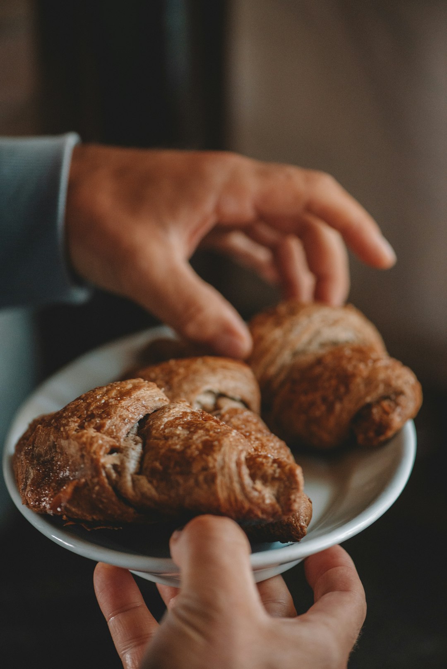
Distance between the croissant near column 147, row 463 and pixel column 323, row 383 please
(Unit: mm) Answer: 147 mm
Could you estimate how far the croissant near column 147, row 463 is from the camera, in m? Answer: 0.33 m
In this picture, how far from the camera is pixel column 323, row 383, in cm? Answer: 46 cm
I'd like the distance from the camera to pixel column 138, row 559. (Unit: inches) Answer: 13 in
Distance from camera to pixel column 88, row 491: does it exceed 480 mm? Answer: no
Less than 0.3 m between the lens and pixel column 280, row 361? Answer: no
